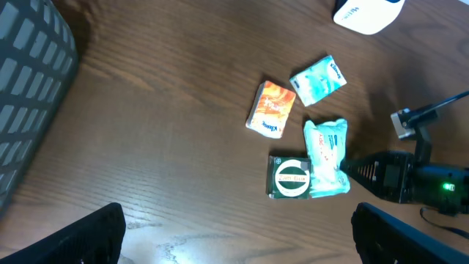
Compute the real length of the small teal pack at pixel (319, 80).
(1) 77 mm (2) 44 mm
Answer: 1
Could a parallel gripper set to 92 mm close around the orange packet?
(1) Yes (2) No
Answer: 1
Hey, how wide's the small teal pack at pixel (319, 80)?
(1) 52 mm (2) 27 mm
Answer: 1
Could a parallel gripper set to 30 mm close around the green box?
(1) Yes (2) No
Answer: 2
